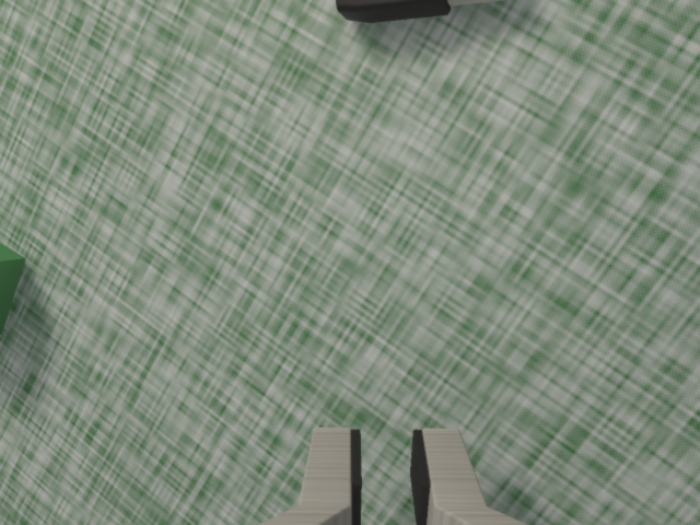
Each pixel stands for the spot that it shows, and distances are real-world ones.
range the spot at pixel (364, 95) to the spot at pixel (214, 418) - 4.2 inches
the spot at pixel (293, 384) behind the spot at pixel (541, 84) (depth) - 1.1 inches
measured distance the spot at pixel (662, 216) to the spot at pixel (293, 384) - 4.3 inches
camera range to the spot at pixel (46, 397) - 8.1 inches
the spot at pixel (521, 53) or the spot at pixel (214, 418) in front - The spot at pixel (521, 53)
